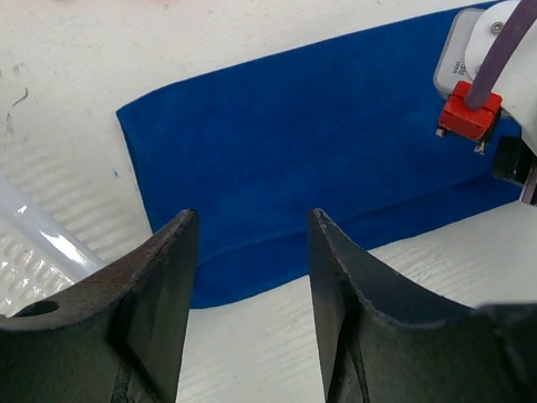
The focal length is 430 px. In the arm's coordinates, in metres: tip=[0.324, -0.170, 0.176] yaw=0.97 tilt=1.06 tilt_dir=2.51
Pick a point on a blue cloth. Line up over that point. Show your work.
Blue cloth: at (326, 123)
Where the gripper would land: (251, 226)
Offset right in the image: about 0.055 m
Offset up in the image: about 0.075 m
Image right, in the arm's axes = (cos(yaw), sin(yaw)) = (cos(0.97), sin(0.97)) = (0.565, 0.825)
Image up, in the arm's axes = (-sin(yaw), cos(yaw)) = (-0.825, 0.565)
Move = offset right * image right + offset up * image up = 0.055 * (0.565, 0.825) + 0.075 * (-0.825, 0.565) = (-0.031, 0.088) m
New position = tip + move = (0.324, -0.170) + (-0.031, 0.088) = (0.293, -0.082) m
Length of the move = sqrt((-0.031)^2 + 0.088^2) = 0.093 m
Lined up to begin with (within 0.02 m)? 0.093 >= 0.02, so no
